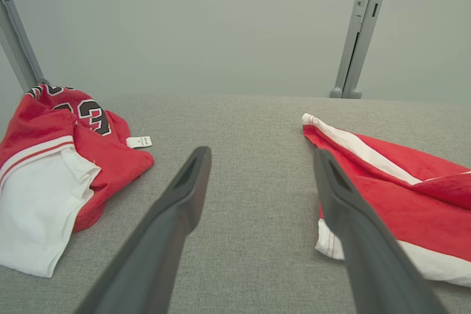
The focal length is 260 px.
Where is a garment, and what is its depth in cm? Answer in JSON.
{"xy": [61, 163], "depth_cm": 27.3}
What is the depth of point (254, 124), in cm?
40.6
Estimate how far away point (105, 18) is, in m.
0.720
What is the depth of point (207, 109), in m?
0.447
